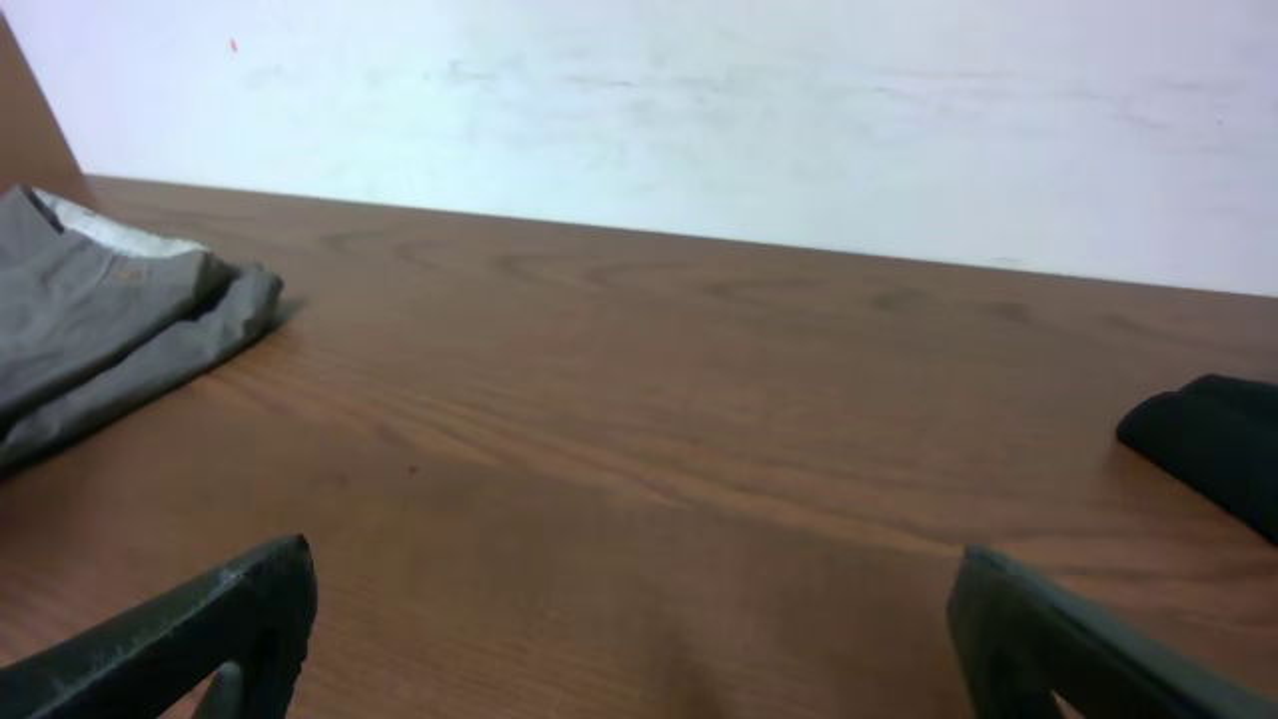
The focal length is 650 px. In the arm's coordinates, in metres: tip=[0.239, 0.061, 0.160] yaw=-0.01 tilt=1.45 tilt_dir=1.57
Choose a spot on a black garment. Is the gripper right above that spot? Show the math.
Black garment: at (1211, 450)
Where the gripper would land: below the image
Offset right in the image ≈ 0.288 m
Offset up in the image ≈ 0.197 m
Image right, in the arm's axes = (cos(yaw), sin(yaw)) = (cos(-0.01), sin(-0.01)) = (1.000, -0.010)
Image up, in the arm's axes = (-sin(yaw), cos(yaw)) = (0.010, 1.000)
Move = offset right · image right + offset up · image up = 0.288 · (1.000, -0.010) + 0.197 · (0.010, 1.000) = (0.290, 0.194) m
New position = tip + move = (0.239, 0.061) + (0.290, 0.194) = (0.529, 0.255) m
Distance to move = √(0.290² + 0.194²) = 0.349 m
Lined up (within 0.02 m)? 0.349 ≥ 0.02, so no
